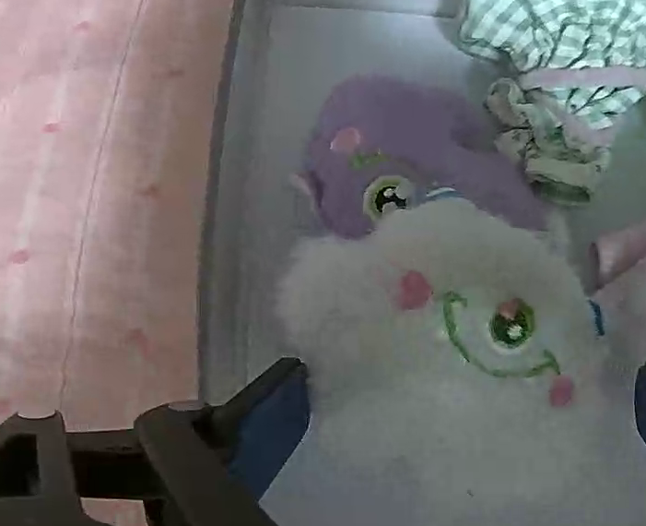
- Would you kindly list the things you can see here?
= I can see a fluffy white plush, a purple plush, some green and white checked fabric, a pale grey box, a pink cloth and part of a dark gripper.
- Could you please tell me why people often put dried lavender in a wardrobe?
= Its scent keeps clothes smelling fresh and can help to deter moths.
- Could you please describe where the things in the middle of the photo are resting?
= They are resting in a shallow, pale grey box beside a pink quilted cloth.
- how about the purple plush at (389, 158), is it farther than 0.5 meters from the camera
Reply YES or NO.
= NO
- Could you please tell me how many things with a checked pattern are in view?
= Just one.
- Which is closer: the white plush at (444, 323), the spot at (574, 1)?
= white plush
